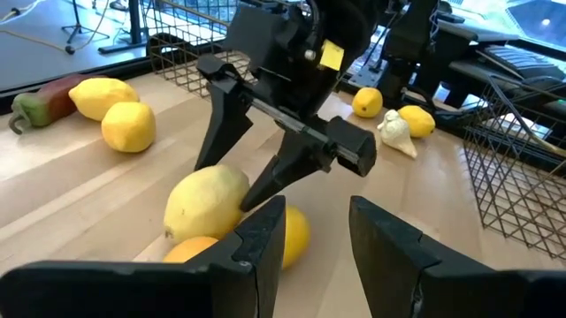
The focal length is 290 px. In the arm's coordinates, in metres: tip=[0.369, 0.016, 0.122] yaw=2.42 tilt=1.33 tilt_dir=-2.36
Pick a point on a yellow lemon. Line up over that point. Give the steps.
Yellow lemon: pixel (297, 230)
Spot straight below the gripper: below the image
Error right in the image: about 0.020 m
Error up in the image: about 0.070 m
Image right, in the arm's axes = (cos(yaw), sin(yaw)) = (cos(2.42), sin(2.42)) = (-0.751, 0.661)
Image up, in the arm's axes = (-sin(yaw), cos(yaw)) = (-0.661, -0.751)
Move = error right * image right + error up * image up = 0.020 * (-0.751, 0.661) + 0.070 * (-0.661, -0.751) = (-0.061, -0.039) m
Goal = tip + move = (0.369, 0.016) + (-0.061, -0.039) = (0.308, -0.023) m
Distance to move = sqrt((-0.061)^2 + (-0.039)^2) = 0.072 m
Lined up before the move (within 0.02 m)? 0.072 >= 0.02, so no
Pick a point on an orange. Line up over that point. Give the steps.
Orange: pixel (186, 251)
Spot straight below the gripper: below the image
Error right in the image: about -0.053 m
Error up in the image: about 0.035 m
Image right, in the arm's axes = (cos(yaw), sin(yaw)) = (cos(2.42), sin(2.42)) = (-0.751, 0.661)
Image up, in the arm's axes = (-sin(yaw), cos(yaw)) = (-0.661, -0.751)
Move = error right * image right + error up * image up = -0.053 * (-0.751, 0.661) + 0.035 * (-0.661, -0.751) = (0.017, -0.061) m
Goal = tip + move = (0.369, 0.016) + (0.017, -0.061) = (0.386, -0.045) m
Distance to move = sqrt(0.017^2 + (-0.061)^2) = 0.063 m
Lined up before the move (within 0.02 m)? 0.063 >= 0.02, so no
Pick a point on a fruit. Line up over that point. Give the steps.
Fruit: pixel (203, 212)
Spot straight below the gripper: below the image
Error right in the image: about -0.052 m
Error up in the image: about 0.080 m
Image right, in the arm's axes = (cos(yaw), sin(yaw)) = (cos(2.42), sin(2.42)) = (-0.751, 0.661)
Image up, in the arm's axes = (-sin(yaw), cos(yaw)) = (-0.661, -0.751)
Move = error right * image right + error up * image up = -0.052 * (-0.751, 0.661) + 0.080 * (-0.661, -0.751) = (-0.014, -0.094) m
Goal = tip + move = (0.369, 0.016) + (-0.014, -0.094) = (0.355, -0.078) m
Distance to move = sqrt((-0.014)^2 + (-0.094)^2) = 0.095 m
Lined up before the move (within 0.02 m)? 0.095 >= 0.02, so no
